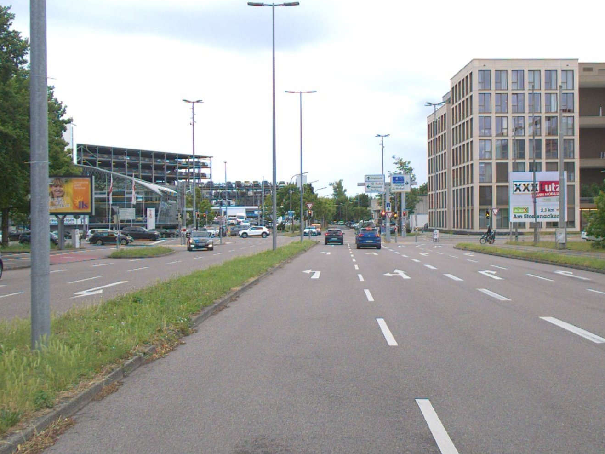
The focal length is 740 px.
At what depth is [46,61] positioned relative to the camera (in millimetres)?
7974

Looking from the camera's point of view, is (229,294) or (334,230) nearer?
(229,294)

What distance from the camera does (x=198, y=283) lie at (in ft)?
56.0

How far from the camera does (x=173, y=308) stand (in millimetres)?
11306

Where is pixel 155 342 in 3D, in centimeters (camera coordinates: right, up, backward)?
(-180, -135, -920)

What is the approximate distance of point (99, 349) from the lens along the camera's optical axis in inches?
320

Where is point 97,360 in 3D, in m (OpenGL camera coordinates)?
(-2.00, -1.24, -7.35)

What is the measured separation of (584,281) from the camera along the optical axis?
2151cm

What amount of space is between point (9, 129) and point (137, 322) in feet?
155

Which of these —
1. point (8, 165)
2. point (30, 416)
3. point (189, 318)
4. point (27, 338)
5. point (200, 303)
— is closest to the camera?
point (30, 416)

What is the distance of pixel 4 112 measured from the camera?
54.6 meters

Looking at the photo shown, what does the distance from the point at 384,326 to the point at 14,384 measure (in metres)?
6.86

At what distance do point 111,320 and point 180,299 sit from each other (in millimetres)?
2849

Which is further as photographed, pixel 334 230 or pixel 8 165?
pixel 334 230

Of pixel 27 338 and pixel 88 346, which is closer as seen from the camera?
pixel 88 346

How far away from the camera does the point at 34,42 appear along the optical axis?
26.0 ft

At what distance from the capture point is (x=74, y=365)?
6.64m

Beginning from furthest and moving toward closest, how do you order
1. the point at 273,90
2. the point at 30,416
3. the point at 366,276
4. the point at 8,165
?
the point at 8,165 → the point at 273,90 → the point at 366,276 → the point at 30,416

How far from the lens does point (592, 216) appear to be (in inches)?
1665

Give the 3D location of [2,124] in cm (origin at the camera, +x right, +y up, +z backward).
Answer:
(-2121, 687, -5339)

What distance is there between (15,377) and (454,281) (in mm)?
16505

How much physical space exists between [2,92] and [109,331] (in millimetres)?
49410

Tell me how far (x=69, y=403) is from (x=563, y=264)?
26923 mm
